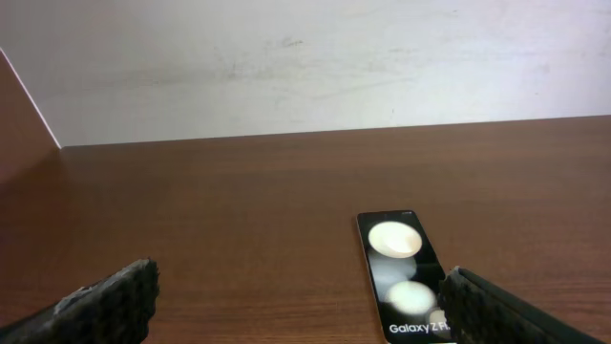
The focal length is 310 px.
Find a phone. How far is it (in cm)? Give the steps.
Pixel: (406, 271)
Endpoints: (372, 285), (442, 269)
Size in the image = √((442 - 372)² + (285 - 269)²) = 72 px
Physical size ≈ 7.1 cm
Distance from the camera = focal length × physical size / size in the image = 310 × 7.1 / 72 = 30.6 cm
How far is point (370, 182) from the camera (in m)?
0.446
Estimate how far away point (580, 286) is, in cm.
27.4
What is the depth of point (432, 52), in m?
0.539
